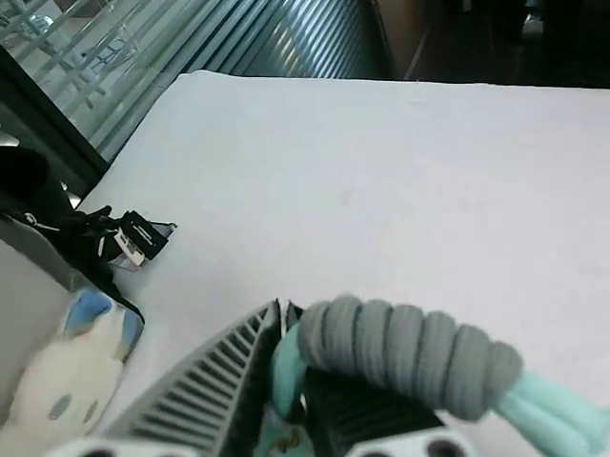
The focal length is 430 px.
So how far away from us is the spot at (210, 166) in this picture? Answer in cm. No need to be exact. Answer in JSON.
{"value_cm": 44}
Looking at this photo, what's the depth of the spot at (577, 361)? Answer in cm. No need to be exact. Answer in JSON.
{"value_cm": 26}
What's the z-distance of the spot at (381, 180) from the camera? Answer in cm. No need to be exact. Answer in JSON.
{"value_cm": 38}
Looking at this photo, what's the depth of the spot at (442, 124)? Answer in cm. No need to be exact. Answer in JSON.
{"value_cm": 40}
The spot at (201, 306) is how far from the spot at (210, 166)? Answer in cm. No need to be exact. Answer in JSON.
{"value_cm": 16}
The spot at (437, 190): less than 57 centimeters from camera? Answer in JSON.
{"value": true}
